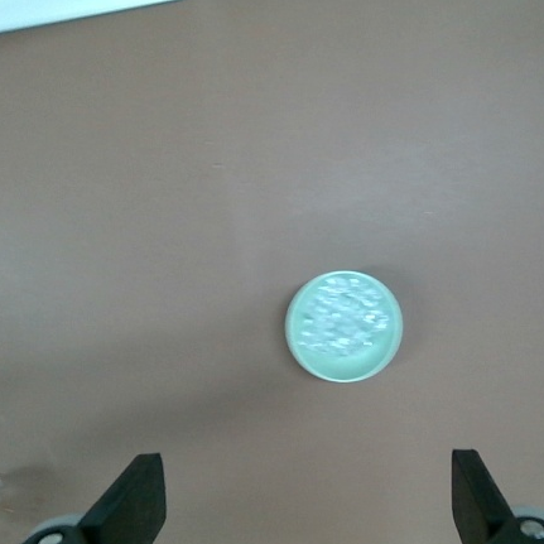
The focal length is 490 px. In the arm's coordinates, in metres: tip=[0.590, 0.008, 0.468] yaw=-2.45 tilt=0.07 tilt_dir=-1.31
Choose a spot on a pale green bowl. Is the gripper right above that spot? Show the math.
Pale green bowl: at (342, 369)
Going straight down, the gripper lands at: (319, 310)
Offset right in the picture: about 0.027 m
Offset up in the picture: about -0.071 m
Picture right, in the arm's axes = (cos(yaw), sin(yaw)) = (cos(-2.45), sin(-2.45)) = (-0.770, -0.638)
Picture up, in the arm's axes = (-sin(yaw), cos(yaw)) = (0.638, -0.770)
Move = offset right * picture right + offset up * picture up = 0.027 * (-0.770, -0.638) + (-0.071) * (0.638, -0.770) = (-0.066, 0.037) m
New position = tip + move = (0.590, 0.008) + (-0.066, 0.037) = (0.524, 0.045) m
Distance to move = sqrt((-0.066)^2 + 0.037^2) = 0.076 m
Lined up (within 0.02 m)? 0.076 >= 0.02, so no
